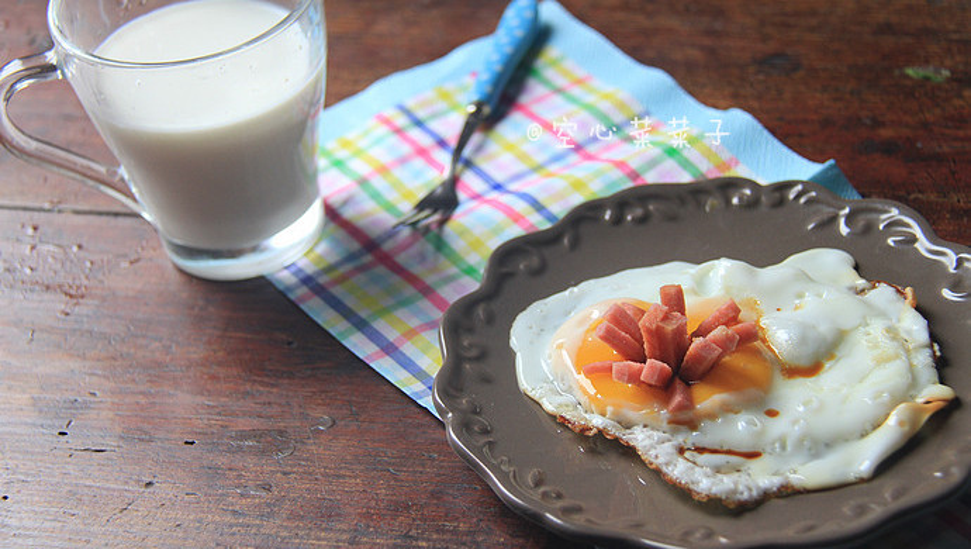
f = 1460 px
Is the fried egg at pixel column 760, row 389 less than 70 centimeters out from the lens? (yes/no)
yes
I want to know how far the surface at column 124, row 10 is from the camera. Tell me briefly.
It's 52.4 centimeters away.
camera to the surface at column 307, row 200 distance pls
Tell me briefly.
Maybe 53.9 centimeters.
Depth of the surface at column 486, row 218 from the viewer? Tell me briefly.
54.7 centimeters, roughly.
